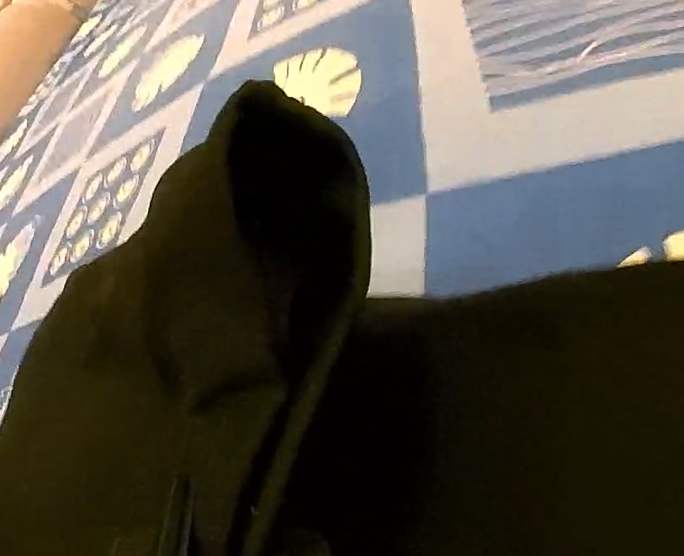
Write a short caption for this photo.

Dark clothing-like fabric lies bunched up on a blue and white sheet printed with pale yellow shells.

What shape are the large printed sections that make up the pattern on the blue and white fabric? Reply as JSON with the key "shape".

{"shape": "rectangular"}

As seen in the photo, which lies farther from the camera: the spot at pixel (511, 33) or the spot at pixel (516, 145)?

The spot at pixel (511, 33).

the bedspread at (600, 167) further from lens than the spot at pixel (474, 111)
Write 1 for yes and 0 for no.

0

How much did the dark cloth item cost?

The photo doesn't show what the dark cloth item cost, so I can't tell.

